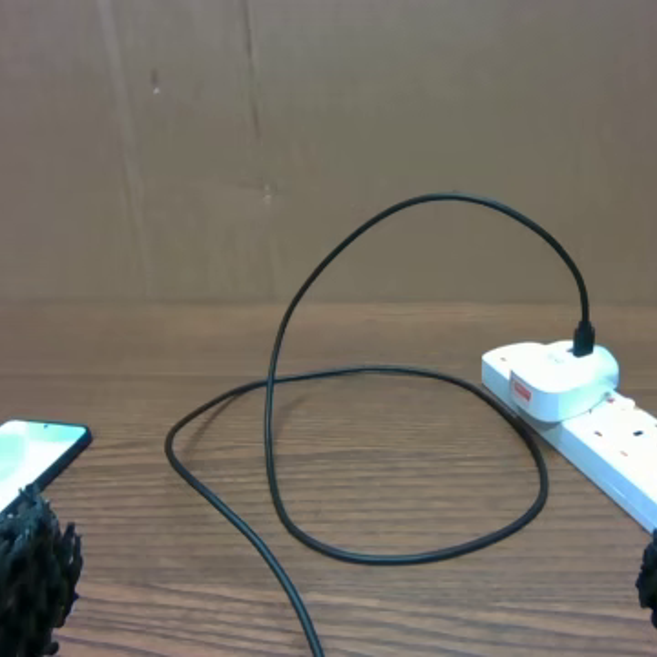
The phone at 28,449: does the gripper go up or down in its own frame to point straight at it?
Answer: Down
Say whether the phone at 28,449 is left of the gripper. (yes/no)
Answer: Yes
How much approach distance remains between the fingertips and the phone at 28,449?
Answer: Around 26.1 centimetres
